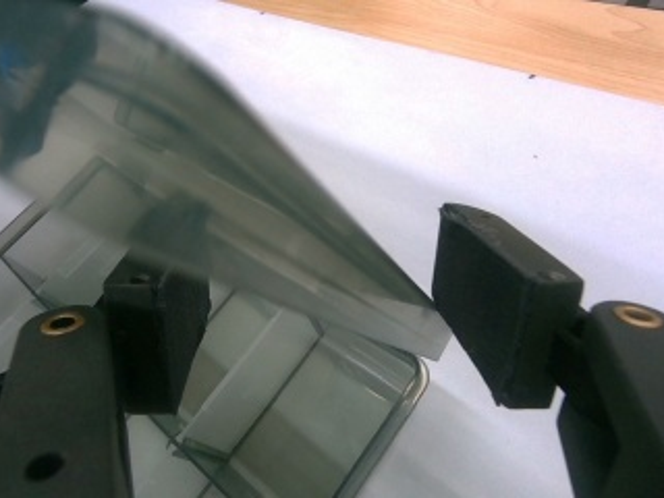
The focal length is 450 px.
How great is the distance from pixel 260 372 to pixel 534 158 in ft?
0.526

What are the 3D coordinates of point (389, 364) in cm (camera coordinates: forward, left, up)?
(18.0, -2.2, -4.5)

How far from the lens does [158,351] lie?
74 millimetres

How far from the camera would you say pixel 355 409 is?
173mm

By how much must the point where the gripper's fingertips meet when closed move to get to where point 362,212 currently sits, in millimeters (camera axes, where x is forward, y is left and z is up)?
(109, -16, 24)

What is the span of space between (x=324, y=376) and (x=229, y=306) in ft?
0.186

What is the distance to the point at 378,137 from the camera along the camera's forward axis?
0.807 ft

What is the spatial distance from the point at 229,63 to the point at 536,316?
0.292m

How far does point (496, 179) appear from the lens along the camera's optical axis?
21.9 cm

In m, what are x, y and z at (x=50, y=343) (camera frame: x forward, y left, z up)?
(0.064, 0.042, -0.014)

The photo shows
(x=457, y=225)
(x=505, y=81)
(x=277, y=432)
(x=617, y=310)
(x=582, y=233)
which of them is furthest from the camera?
(x=505, y=81)

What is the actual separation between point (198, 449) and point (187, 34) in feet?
1.029

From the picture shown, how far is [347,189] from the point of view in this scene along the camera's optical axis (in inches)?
9.10

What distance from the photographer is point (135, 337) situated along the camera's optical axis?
0.073m

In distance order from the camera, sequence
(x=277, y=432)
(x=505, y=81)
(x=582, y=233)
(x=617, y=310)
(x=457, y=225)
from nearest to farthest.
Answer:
(x=617, y=310)
(x=457, y=225)
(x=277, y=432)
(x=582, y=233)
(x=505, y=81)

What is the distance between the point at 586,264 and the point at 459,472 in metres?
0.096

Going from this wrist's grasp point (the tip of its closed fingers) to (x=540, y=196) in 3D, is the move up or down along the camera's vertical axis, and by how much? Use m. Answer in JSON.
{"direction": "up", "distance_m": 0.030}

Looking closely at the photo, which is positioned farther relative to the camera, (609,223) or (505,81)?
(505,81)

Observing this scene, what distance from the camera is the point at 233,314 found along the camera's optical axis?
0.668 feet

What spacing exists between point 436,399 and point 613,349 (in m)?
0.114

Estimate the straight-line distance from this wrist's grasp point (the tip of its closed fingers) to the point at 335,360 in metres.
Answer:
0.081

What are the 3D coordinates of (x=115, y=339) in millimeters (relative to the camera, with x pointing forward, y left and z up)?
(71, 36, -15)

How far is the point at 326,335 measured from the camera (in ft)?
0.621

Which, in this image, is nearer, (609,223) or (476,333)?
(476,333)

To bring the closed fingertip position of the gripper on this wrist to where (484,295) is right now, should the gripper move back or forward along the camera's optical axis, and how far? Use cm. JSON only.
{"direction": "back", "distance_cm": 2.4}

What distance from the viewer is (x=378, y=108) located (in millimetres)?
258

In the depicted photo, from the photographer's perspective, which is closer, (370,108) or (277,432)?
(277,432)
